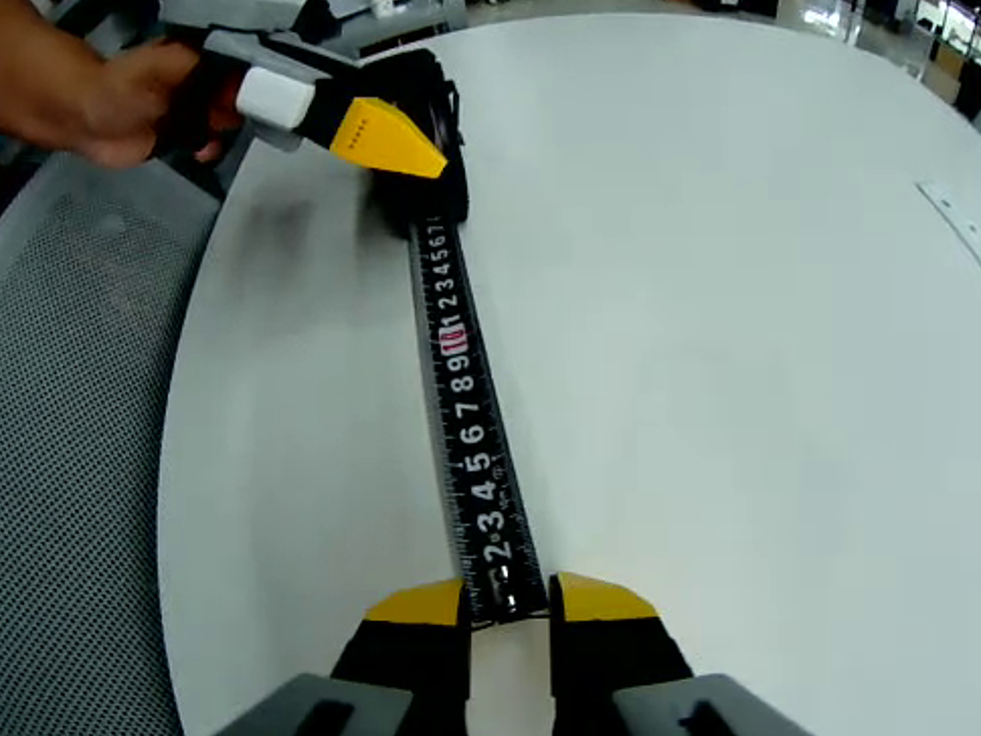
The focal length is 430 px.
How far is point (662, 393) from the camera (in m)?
0.16
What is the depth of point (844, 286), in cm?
17.5
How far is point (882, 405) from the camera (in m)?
0.14
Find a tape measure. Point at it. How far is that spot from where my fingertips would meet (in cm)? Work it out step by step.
Where the fingertips would meet: at (527, 573), depth ≈ 12.5 cm
Tape measure: at (482, 498), depth ≈ 12.1 cm
Forward = object depth - fingertip depth = 12.1 - 12.5 = -0.4 cm
Right of the fingertips ≈ -1.3 cm
Down from the fingertips ≈ -2.7 cm
Total distance = √(forward² + right² + down²) = √((-0.4)² + (-1.3)² + (-2.7)²) = 3.0 cm
